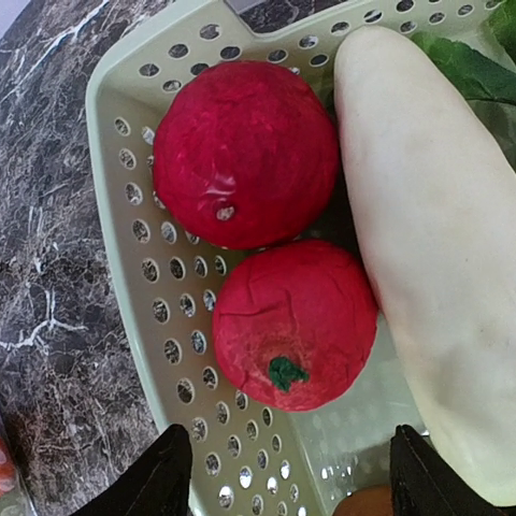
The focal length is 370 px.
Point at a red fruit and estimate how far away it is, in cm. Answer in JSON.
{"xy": [246, 142], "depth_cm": 10.8}
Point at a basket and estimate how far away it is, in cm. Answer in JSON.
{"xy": [264, 461], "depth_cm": 14.7}
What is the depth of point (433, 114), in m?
0.106
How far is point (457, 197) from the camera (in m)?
0.101
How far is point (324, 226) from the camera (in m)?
0.166
